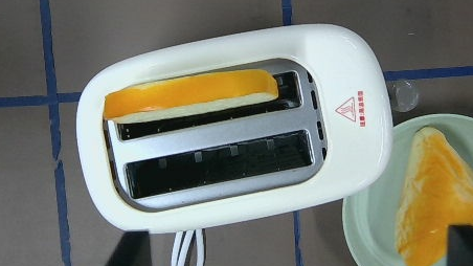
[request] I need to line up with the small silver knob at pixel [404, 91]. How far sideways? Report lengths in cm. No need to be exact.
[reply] Should be 10cm right.
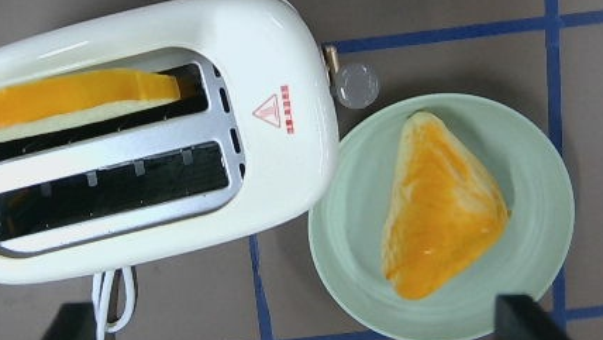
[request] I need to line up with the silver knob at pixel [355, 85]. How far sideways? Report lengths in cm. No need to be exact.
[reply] Should be 7cm right.
